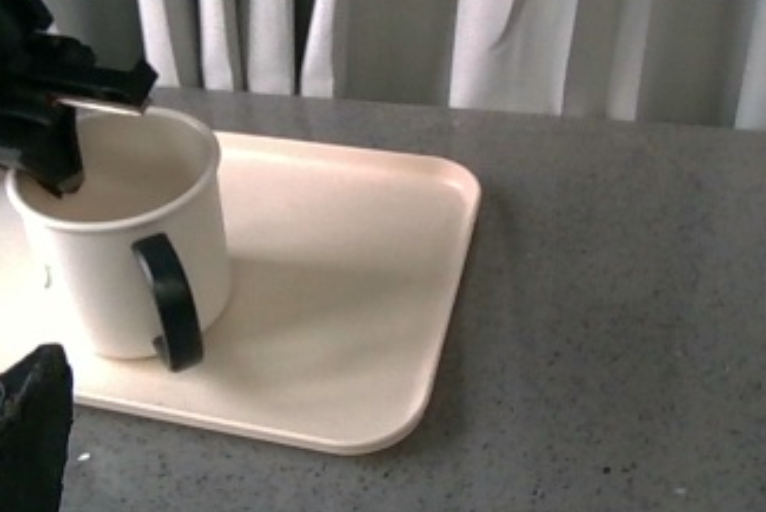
Which way is the mug, left or right of the gripper jaws? Tell me briefly. Answer: Left.
From the tips of the fingers, how far forward along the approach axis is the mug, in centimetres? Tell me briefly. Answer: 23.9 centimetres from the fingertips.
